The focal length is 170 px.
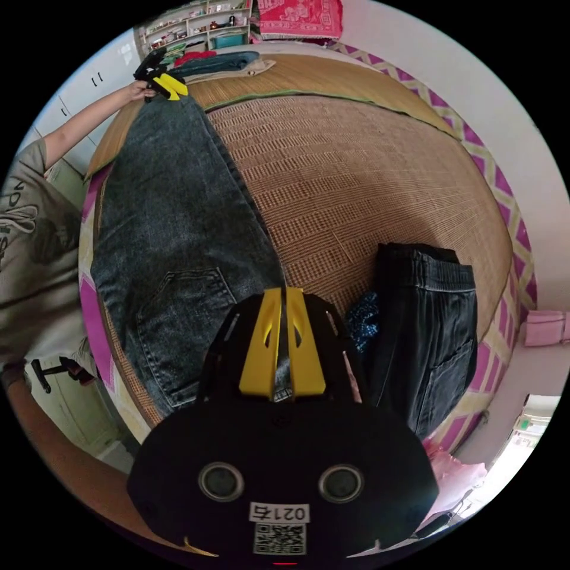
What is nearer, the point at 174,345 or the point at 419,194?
the point at 174,345

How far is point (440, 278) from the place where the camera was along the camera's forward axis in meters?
0.218

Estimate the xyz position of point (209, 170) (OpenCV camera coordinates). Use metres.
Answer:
(-0.149, -0.225, 0.255)

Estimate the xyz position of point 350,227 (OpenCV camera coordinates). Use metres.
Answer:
(0.120, -0.120, 0.300)

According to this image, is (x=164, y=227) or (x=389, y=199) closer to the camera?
(x=164, y=227)

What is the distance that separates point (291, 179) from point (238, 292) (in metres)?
0.236

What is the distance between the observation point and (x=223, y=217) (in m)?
0.252

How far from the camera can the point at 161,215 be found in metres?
0.231

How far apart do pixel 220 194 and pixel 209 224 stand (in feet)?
0.205

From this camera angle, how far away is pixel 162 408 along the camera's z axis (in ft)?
0.624

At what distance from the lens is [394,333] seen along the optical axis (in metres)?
0.215

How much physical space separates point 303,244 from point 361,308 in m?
0.138

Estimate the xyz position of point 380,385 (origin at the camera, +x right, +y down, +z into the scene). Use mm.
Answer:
(143, 147, 215)

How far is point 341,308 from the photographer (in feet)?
0.882

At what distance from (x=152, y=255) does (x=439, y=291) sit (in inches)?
18.84

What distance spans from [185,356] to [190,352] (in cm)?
1.2

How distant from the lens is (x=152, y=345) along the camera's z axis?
203mm

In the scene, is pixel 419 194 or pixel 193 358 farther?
pixel 419 194

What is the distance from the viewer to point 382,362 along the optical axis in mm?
218

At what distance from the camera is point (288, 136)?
0.305 meters

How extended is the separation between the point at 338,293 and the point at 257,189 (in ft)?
0.762
